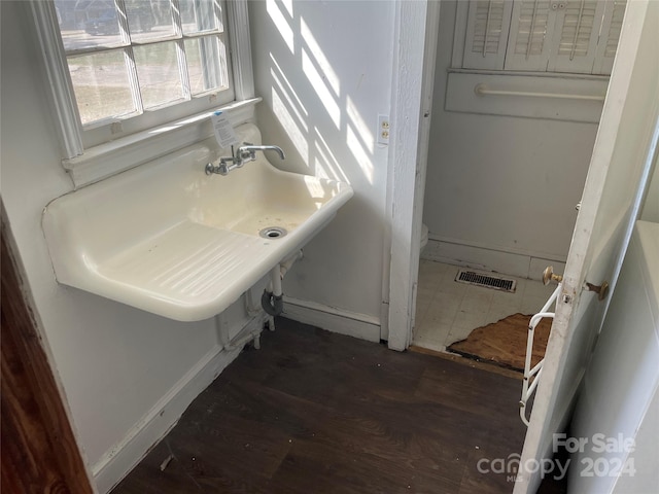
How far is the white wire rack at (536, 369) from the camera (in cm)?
141.3
